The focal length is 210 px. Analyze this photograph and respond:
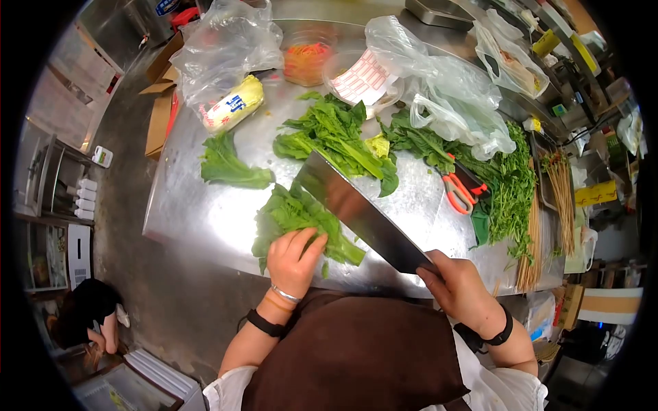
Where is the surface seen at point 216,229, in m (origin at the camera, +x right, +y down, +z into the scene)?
(-0.246, 0.046, 0.393)

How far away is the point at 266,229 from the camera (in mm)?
349

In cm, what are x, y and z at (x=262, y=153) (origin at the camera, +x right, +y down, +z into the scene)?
(-15.2, -11.6, 42.0)

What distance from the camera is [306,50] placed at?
0.414 m

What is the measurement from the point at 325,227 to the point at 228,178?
212mm

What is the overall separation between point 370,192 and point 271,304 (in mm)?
288

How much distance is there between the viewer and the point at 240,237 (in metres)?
0.395

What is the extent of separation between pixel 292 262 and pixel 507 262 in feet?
1.830

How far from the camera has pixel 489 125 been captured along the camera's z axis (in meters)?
0.394

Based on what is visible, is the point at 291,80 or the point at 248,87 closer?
the point at 248,87

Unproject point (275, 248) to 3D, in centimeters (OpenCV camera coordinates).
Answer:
(-9.5, 6.7, 33.3)

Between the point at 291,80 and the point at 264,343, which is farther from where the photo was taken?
the point at 291,80

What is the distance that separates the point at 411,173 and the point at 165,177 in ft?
1.933

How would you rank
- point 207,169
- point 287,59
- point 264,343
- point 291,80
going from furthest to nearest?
1. point 291,80
2. point 287,59
3. point 207,169
4. point 264,343

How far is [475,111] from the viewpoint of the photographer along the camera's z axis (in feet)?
1.291

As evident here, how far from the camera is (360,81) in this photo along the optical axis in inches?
16.08

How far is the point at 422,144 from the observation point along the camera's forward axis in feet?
1.359

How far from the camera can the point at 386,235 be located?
41.4 cm

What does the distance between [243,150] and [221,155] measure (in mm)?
66

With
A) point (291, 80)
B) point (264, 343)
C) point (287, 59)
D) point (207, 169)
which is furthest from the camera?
point (291, 80)

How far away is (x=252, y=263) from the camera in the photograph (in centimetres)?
40.1

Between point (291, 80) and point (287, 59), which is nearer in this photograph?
point (287, 59)

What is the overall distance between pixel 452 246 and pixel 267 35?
0.601m
